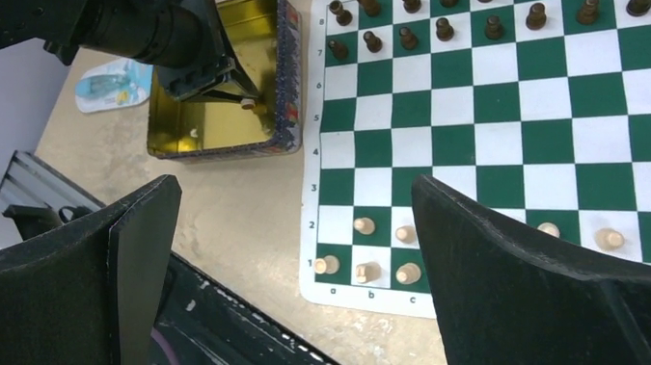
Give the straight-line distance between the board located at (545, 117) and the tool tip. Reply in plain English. Distance from the fingertips to the board located at (545, 117): 288 millimetres.
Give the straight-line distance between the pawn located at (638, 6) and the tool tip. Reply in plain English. Distance from the fingertips to the pawn located at (638, 6): 341 millimetres.
